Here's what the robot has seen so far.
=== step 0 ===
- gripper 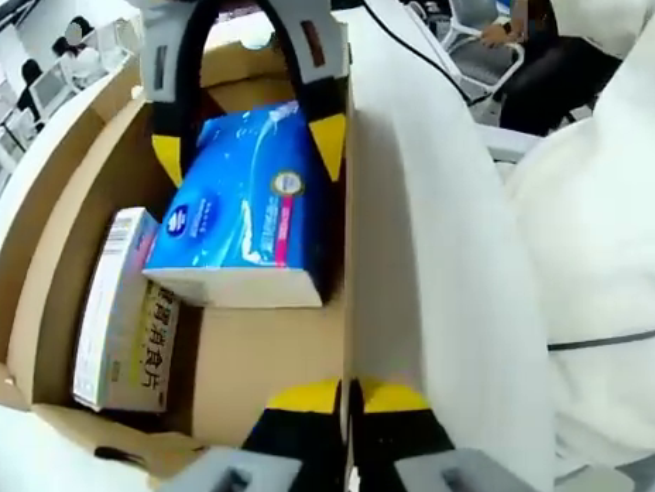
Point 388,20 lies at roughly 44.0 cm from the camera.
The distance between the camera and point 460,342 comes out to 16.2 cm.
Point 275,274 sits 14.0 cm from the camera.
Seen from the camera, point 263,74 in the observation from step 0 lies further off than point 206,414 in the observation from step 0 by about 7.3 cm.
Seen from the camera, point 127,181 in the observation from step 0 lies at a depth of 17.3 cm.
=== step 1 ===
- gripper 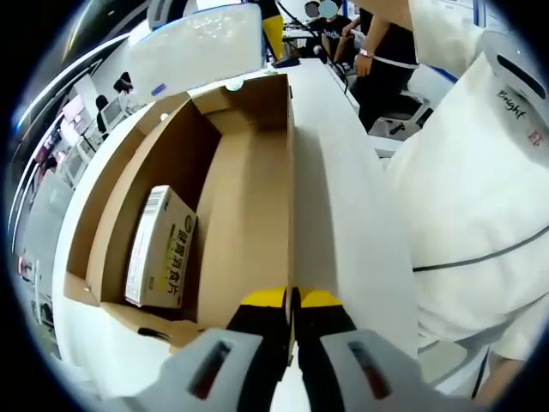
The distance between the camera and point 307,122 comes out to 29.6 cm.
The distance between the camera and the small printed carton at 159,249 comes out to 13.9 cm.
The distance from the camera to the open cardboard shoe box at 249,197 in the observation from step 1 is 21.9 cm.
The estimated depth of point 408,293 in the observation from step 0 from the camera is 18.4 cm.
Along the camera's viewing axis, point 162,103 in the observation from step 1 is 21.7 cm out.
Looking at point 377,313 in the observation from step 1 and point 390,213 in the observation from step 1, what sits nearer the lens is point 377,313 in the observation from step 1.
